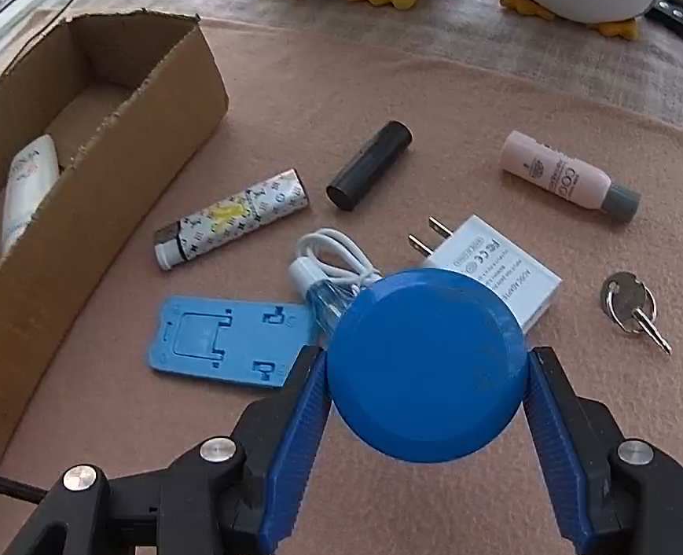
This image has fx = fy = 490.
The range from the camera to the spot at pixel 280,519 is 7.6 centimeters.
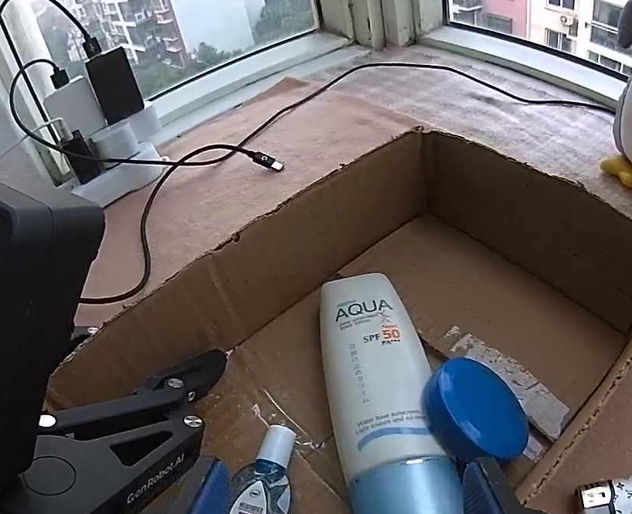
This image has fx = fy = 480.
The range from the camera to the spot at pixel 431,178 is 28.8 centimeters.
